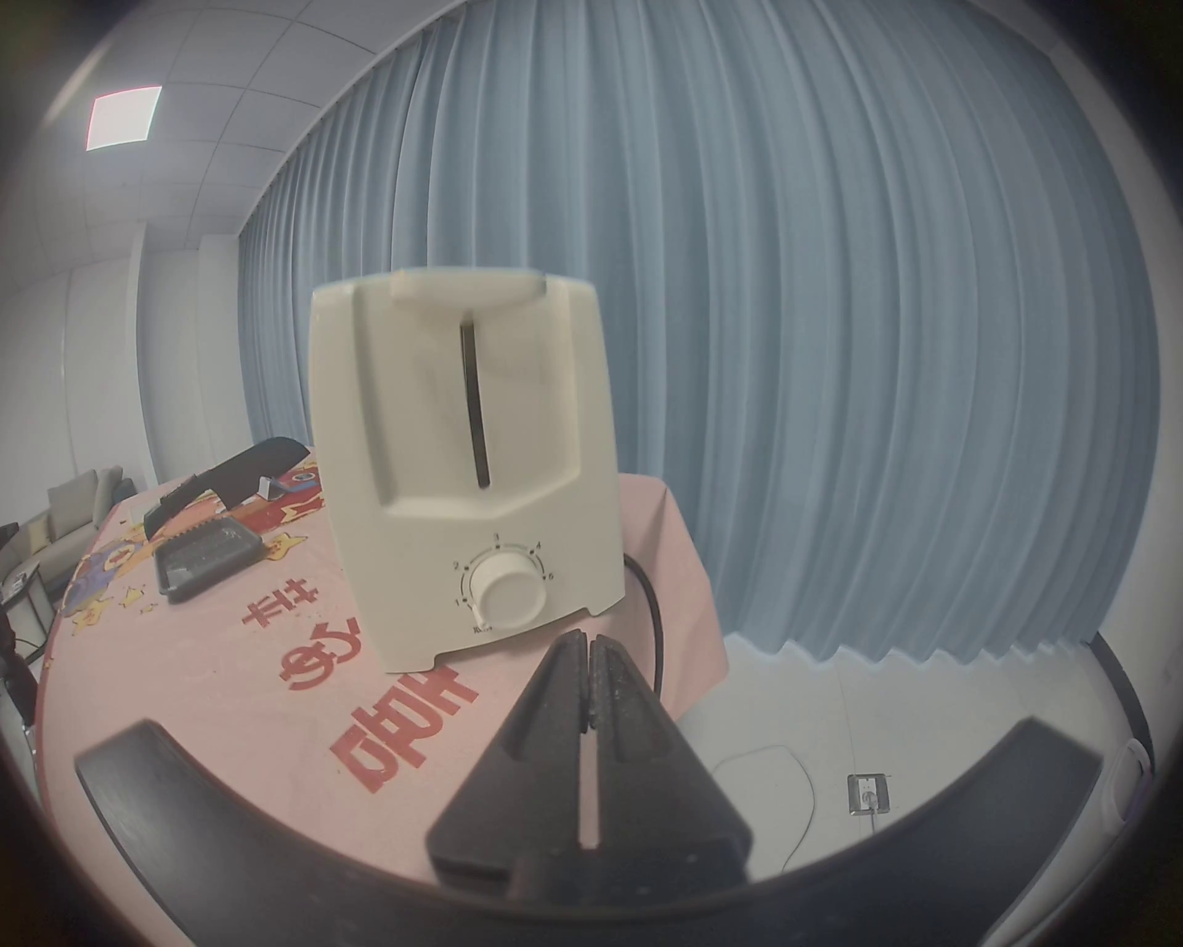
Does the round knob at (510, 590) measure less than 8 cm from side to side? Yes.
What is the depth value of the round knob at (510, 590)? 11.7 cm.
